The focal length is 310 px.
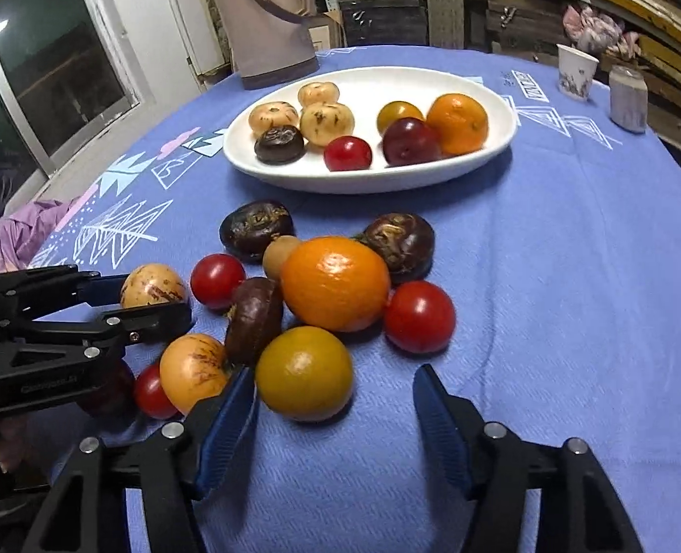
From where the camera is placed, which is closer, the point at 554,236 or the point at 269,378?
the point at 269,378

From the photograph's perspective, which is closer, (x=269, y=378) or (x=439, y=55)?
(x=269, y=378)

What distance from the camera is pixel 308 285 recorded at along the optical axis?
11.7 centimetres

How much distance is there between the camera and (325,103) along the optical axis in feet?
0.719

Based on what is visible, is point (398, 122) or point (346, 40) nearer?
point (398, 122)

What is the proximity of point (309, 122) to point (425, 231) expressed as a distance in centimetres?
13.5

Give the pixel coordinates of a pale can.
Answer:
(629, 99)

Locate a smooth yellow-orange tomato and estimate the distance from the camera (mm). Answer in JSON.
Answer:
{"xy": [305, 372], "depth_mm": 99}

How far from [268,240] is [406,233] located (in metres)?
0.077

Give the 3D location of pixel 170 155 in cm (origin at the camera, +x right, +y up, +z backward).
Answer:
(-23.3, 17.2, -34.9)

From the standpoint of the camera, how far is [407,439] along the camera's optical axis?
0.347 ft

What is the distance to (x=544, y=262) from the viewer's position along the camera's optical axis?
14.5cm

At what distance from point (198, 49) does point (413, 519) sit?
72.51 inches

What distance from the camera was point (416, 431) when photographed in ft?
0.352

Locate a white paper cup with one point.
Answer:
(577,71)

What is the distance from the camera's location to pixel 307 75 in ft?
1.561

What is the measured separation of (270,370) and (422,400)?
0.184 feet

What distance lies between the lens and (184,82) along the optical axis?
3.855 feet

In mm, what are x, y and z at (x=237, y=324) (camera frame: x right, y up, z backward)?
(-41, -19, -116)

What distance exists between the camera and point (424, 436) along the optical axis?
0.344ft
